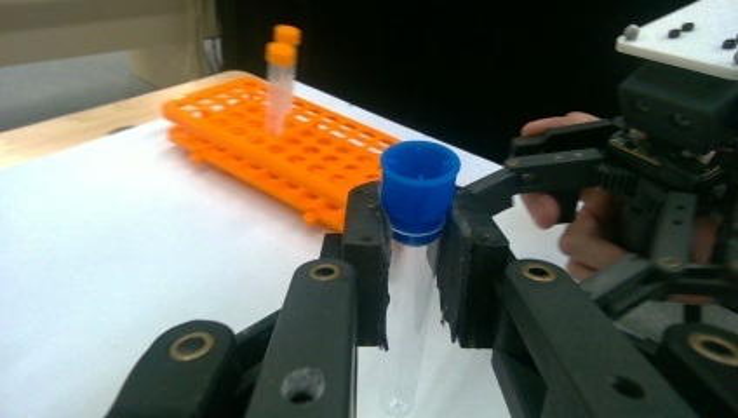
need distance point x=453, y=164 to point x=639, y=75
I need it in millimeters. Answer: 139 mm.
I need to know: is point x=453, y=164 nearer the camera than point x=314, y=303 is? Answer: No.
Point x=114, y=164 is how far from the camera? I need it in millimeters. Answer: 355 mm.
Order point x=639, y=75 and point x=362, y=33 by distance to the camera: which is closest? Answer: Point x=639, y=75.
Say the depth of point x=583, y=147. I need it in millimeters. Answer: 219 mm.
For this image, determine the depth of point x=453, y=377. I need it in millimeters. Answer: 250 mm.
